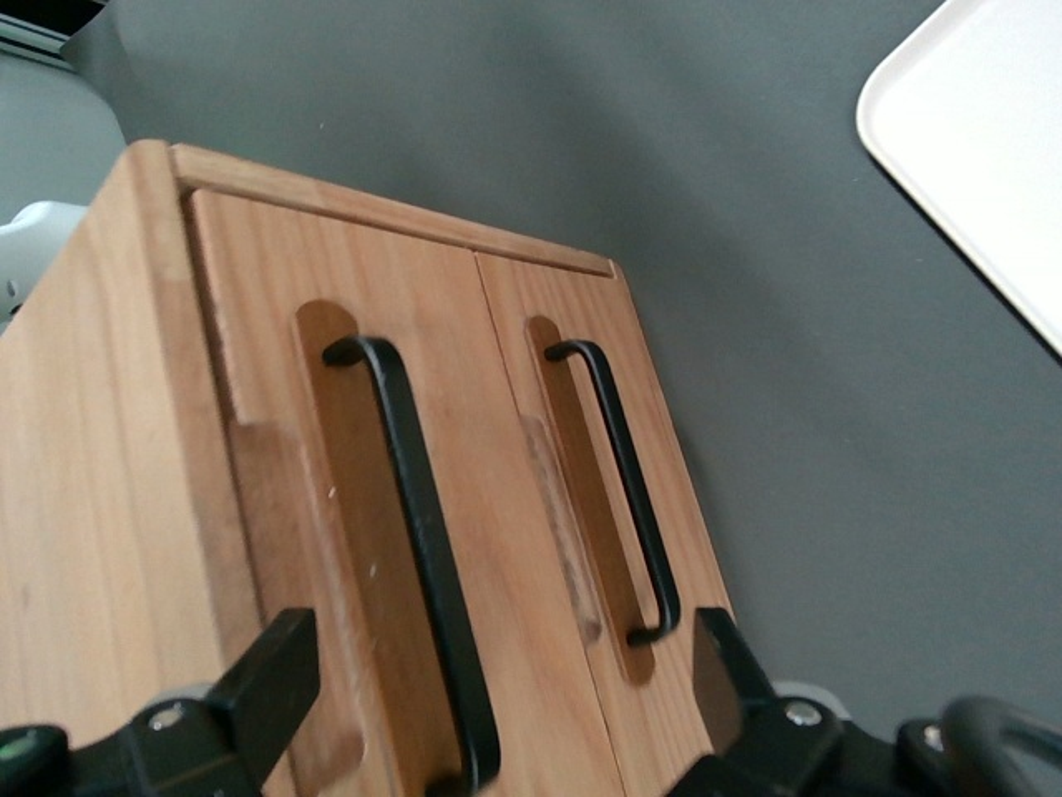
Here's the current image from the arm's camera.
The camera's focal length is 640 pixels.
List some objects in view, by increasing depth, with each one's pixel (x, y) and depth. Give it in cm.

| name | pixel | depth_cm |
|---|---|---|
| wooden cabinet | [183, 464] | 19.7 |
| white tray | [964, 113] | 34.4 |

